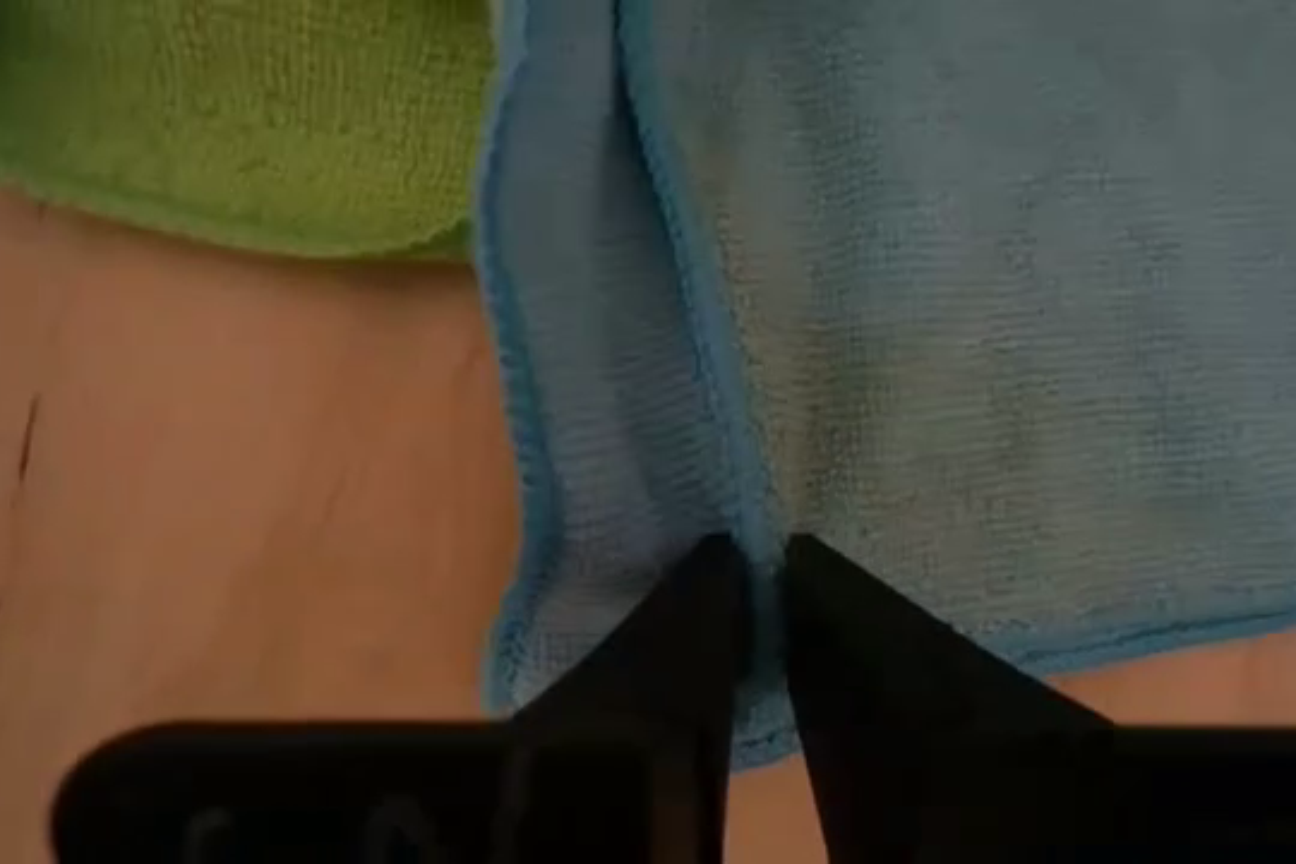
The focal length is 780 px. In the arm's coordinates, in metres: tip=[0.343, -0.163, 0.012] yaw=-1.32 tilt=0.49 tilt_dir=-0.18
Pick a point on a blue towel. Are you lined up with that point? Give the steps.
Blue towel: pixel (970, 289)
Where the gripper would land: (752, 570)
Offset right in the picture ≈ 0.035 m
Offset up in the picture ≈ 0.044 m
Picture right, in the arm's axes = (cos(yaw), sin(yaw)) = (cos(-1.32), sin(-1.32)) = (0.248, -0.969)
Picture up, in the arm's axes = (-sin(yaw), cos(yaw)) = (0.969, 0.248)
Move = offset right × picture right + offset up × picture up = 0.035 × (0.248, -0.969) + 0.044 × (0.969, 0.248) = (0.051, -0.023) m
Target = tip + move = (0.343, -0.163) + (0.051, -0.023) = (0.394, -0.186) m
Distance to move = √(0.051² + (-0.023)²) = 0.056 m
Lined up (within 0.02 m)? 0.056 ≥ 0.02, so no
